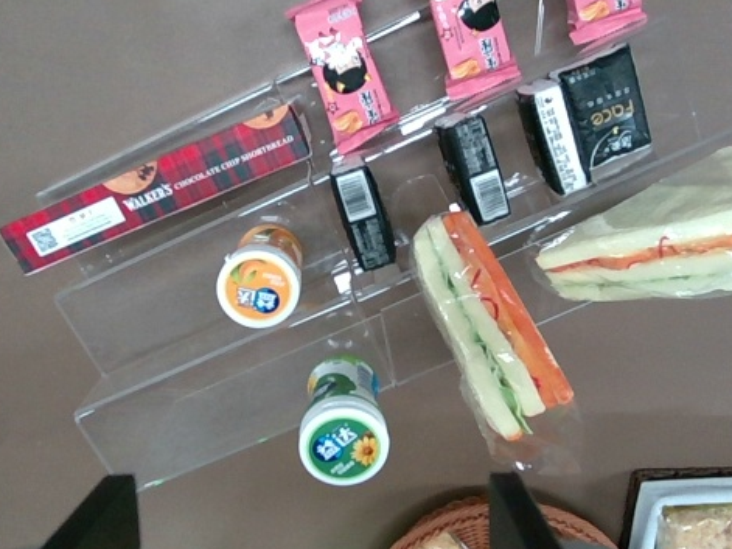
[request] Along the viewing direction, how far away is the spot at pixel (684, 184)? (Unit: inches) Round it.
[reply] I'd say 15 inches.
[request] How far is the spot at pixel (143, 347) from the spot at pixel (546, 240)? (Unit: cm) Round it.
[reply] I get 39 centimetres.
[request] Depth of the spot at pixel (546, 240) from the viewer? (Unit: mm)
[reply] Somewhere near 419 millimetres.
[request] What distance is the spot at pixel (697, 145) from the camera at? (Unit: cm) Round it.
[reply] Looks like 55 centimetres.
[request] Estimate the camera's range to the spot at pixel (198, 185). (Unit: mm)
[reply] Close to 432 millimetres.
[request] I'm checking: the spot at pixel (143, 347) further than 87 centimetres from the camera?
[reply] No.
